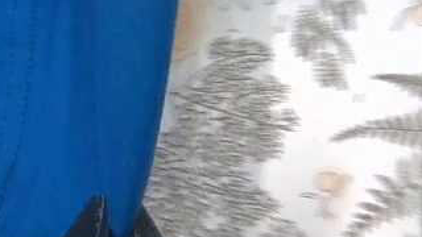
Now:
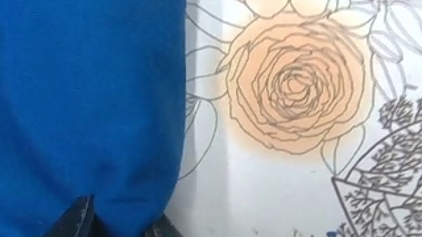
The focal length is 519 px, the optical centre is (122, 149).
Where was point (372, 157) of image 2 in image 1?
[200, 78]
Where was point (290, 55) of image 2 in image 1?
out of view
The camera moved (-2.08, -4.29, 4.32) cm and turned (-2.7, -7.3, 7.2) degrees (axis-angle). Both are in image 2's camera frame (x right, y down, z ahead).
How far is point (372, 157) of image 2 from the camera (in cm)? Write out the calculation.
Match in image 1: (200, 78)
Lens distortion: small
Without the rotation = (200, 78) rotated by (2.7, 7.3, -7.2) degrees = (259, 37)
Shift in y = 37 - 157 = -120 px
Pixels from centre = 37 - 149 = -112 px
Depth = (focal length * move down - pixels from centre * move ahead) / shift = (519 * (-4.29) - (-112) * 4.32) / (-120) = (-2226.51 - (-483.84)) / (-120) = -1742.67 / (-120) = 14.5 cm
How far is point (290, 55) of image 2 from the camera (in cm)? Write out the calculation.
Match in image 1: out of view, so can't triangulate
Depth by eye: about 14.6 cm
